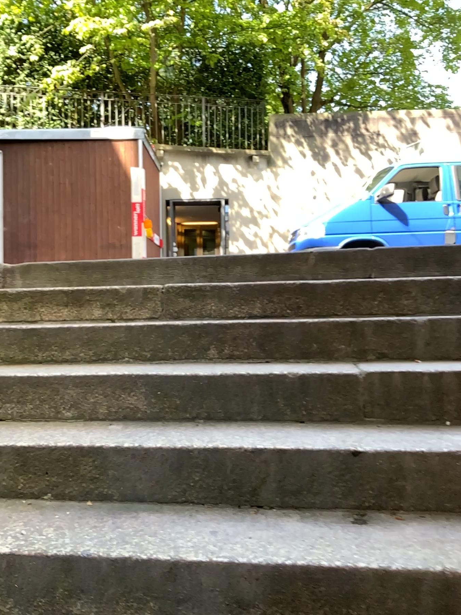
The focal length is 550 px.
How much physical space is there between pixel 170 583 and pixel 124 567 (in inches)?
4.4

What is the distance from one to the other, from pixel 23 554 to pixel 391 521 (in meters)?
0.91

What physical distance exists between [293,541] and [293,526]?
10 cm

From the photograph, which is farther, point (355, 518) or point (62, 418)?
point (62, 418)

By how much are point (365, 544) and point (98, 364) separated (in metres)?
1.27

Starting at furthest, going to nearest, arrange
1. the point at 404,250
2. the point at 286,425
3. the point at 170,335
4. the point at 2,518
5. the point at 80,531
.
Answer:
1. the point at 404,250
2. the point at 170,335
3. the point at 286,425
4. the point at 2,518
5. the point at 80,531

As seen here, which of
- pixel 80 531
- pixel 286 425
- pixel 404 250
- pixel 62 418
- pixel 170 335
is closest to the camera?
pixel 80 531

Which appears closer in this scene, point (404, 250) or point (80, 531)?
point (80, 531)

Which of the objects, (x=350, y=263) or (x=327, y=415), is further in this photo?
(x=350, y=263)

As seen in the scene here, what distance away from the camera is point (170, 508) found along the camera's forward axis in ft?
5.02

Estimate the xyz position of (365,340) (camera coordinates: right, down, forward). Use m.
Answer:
(0.52, 0.13, 2.13)

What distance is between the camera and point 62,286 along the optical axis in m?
2.68

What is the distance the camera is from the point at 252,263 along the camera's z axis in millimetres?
2844

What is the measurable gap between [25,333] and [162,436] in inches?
38.4

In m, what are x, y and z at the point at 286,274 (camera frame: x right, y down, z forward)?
(0.28, -0.17, 2.74)

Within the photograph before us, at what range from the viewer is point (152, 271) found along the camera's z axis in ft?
9.15

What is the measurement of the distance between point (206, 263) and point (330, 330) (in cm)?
90

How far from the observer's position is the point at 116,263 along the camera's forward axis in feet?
9.37

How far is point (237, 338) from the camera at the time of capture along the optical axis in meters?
2.23

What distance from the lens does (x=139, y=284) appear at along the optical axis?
105 inches

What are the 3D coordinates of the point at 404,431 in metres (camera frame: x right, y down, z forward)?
(0.53, 0.37, 1.69)

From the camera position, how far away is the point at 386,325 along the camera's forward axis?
84.8 inches

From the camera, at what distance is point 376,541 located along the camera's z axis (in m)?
1.29
